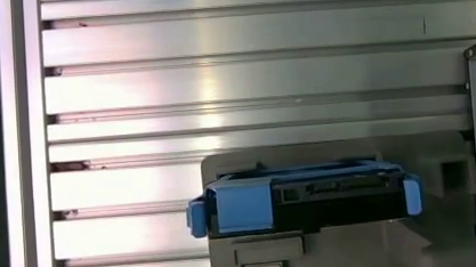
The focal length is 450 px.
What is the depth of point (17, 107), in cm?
37.5
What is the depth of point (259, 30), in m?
0.384
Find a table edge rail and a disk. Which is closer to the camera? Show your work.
Table edge rail: at (16, 128), depth ~ 37.3 cm
Disk: at (307, 196), depth ~ 22.2 cm
Comparison: 22.2 < 37.3
Closer: disk
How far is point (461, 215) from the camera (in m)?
0.375
